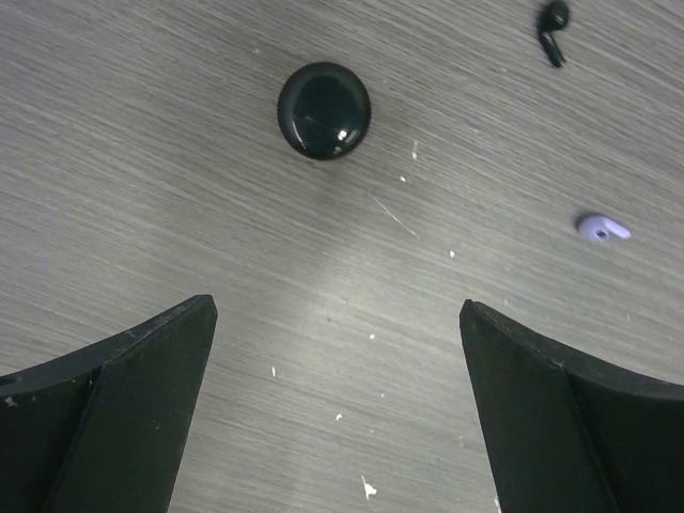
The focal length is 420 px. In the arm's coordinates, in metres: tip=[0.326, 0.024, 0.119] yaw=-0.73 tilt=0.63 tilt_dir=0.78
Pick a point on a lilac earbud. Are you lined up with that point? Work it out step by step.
Lilac earbud: pixel (592, 227)
Where the gripper would land if lowered straight down: (330, 241)
Error right in the image ≈ 0.154 m
Error up in the image ≈ 0.012 m
Image right, in the arm's axes = (cos(yaw), sin(yaw)) = (cos(-0.73), sin(-0.73)) = (0.745, -0.667)
Image up, in the arm's axes = (-sin(yaw), cos(yaw)) = (0.667, 0.745)
Move = error right * image right + error up * image up = 0.154 * (0.745, -0.667) + 0.012 * (0.667, 0.745) = (0.123, -0.094) m
New position = tip + move = (0.326, 0.024) + (0.123, -0.094) = (0.449, -0.070) m
Distance to move = sqrt(0.123^2 + (-0.094)^2) = 0.155 m
Lined up (within 0.02 m)? 0.155 >= 0.02, so no
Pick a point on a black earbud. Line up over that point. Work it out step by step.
Black earbud: pixel (554, 16)
Where the gripper would land if lowered straight down: (330, 241)
Error right in the image ≈ 0.113 m
Error up in the image ≈ 0.121 m
Image right, in the arm's axes = (cos(yaw), sin(yaw)) = (cos(-0.73), sin(-0.73)) = (0.745, -0.667)
Image up, in the arm's axes = (-sin(yaw), cos(yaw)) = (0.667, 0.745)
Move = error right * image right + error up * image up = 0.113 * (0.745, -0.667) + 0.121 * (0.667, 0.745) = (0.165, 0.015) m
New position = tip + move = (0.326, 0.024) + (0.165, 0.015) = (0.491, 0.039) m
Distance to move = sqrt(0.165^2 + 0.015^2) = 0.166 m
Lined up to begin with (within 0.02 m)? 0.166 >= 0.02, so no
